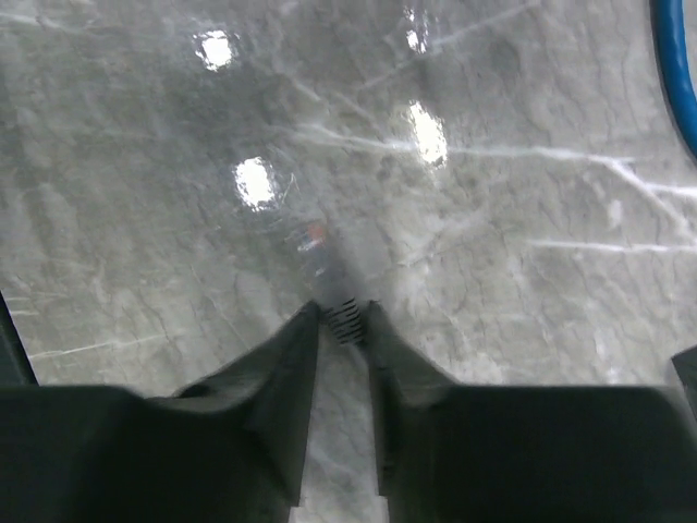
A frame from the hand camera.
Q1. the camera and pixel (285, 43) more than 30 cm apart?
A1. no

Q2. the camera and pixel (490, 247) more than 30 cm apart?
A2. no

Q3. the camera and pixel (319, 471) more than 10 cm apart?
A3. yes

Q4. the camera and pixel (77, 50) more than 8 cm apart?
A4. yes

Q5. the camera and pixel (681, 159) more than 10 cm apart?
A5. yes

